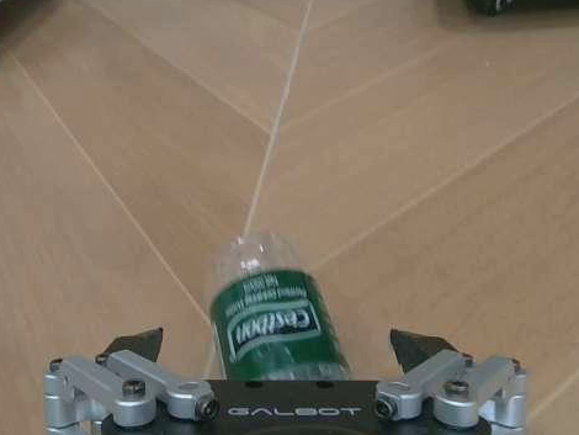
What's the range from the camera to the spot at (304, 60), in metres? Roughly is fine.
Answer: About 0.51 metres
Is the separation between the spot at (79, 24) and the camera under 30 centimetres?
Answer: No
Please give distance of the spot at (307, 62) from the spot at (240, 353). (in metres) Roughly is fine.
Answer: About 0.39 metres
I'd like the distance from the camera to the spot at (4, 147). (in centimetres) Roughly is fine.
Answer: About 45 centimetres
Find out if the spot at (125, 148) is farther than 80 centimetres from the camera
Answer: No
